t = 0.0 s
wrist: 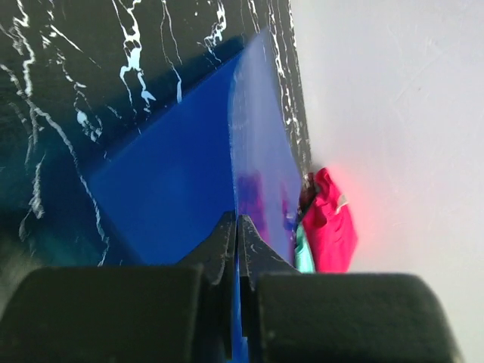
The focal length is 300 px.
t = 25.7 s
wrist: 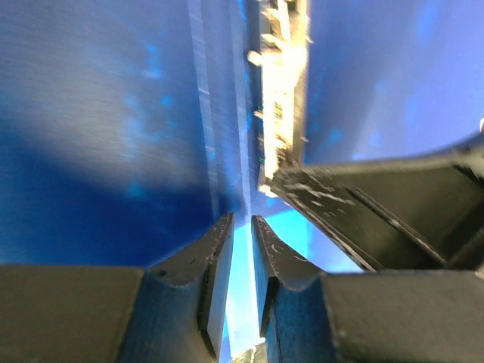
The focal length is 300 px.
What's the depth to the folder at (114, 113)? ~108 mm
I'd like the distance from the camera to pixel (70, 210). ~110 mm
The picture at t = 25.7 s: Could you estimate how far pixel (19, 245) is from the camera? ~104 mm
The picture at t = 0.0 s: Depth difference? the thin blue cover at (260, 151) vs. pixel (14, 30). ~233 mm
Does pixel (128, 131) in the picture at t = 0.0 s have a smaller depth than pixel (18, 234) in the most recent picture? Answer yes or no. no
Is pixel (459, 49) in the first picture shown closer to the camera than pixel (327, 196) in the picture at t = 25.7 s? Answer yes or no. no
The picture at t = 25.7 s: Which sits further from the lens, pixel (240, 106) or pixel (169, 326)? pixel (240, 106)
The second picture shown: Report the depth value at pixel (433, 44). ~204 mm
